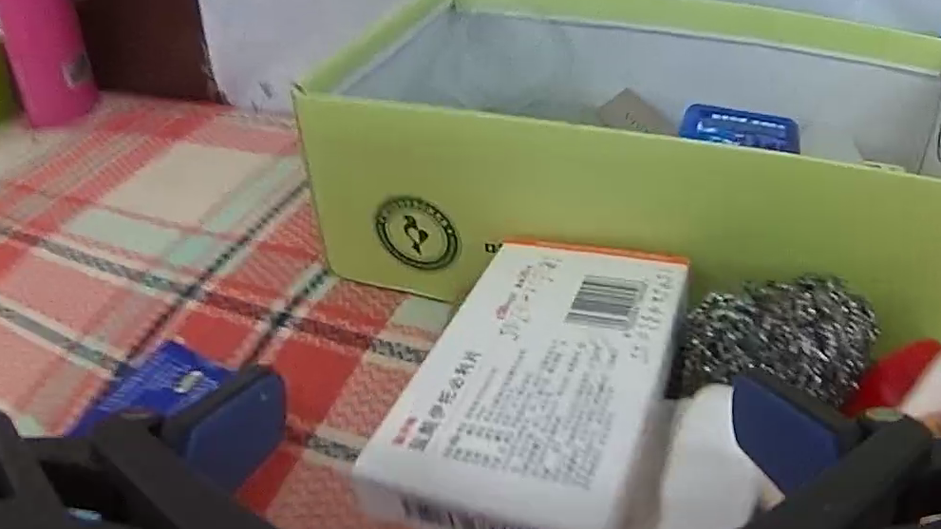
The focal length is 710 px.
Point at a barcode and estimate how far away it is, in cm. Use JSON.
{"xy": [608, 302], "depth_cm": 21.4}
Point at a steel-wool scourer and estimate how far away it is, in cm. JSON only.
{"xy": [779, 334], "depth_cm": 19.3}
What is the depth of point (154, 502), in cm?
6.5
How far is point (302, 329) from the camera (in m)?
0.270
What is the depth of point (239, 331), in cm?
26.9
